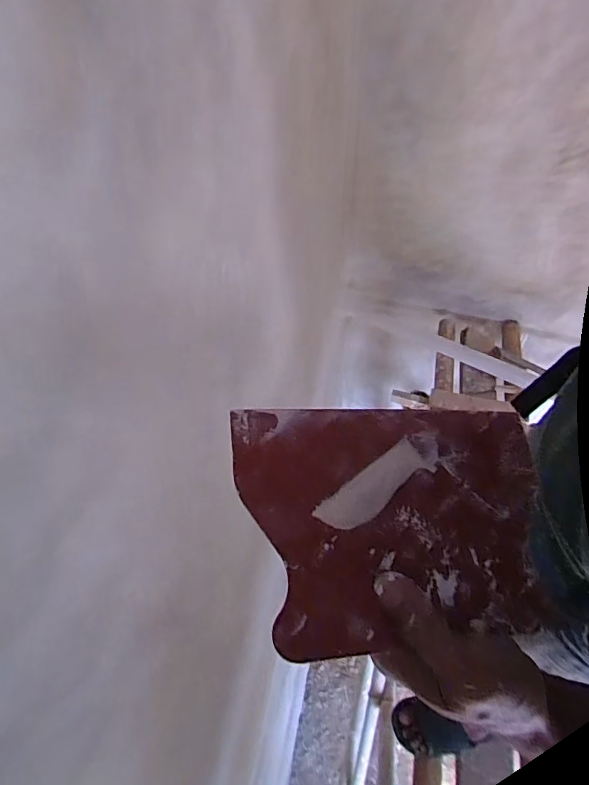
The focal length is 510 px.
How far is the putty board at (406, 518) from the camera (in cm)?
31.9
